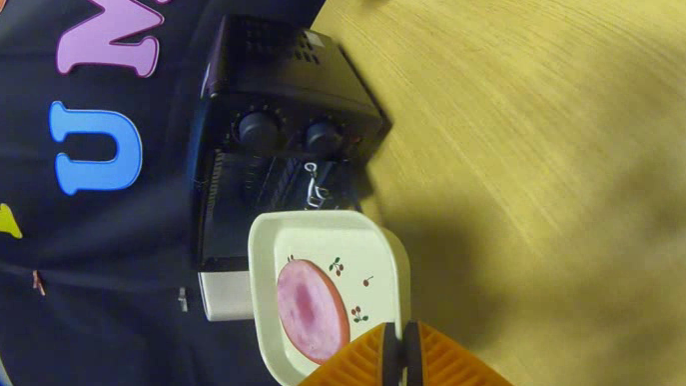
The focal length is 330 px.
3D distance between the surface at <169, 23> and the pale panel seen at <227, 291>	67.7 centimetres
depth of the surface at <594, 341>	16.0 centimetres
camera-to-surface at <542, 185> distance	20.5 centimetres
which nearer the pale panel seen at <227, 291> vs the wooden table seen at <599, 153>	The wooden table
nearest to cam (the surface at <648, 71>|the surface at <493, 180>)	The surface at <648, 71>
the surface at <320, 198> distance from lens	34.9 centimetres
the toaster oven seen at <280, 112> vs the surface at <174, 83> nearer	The toaster oven seen at <280, 112>
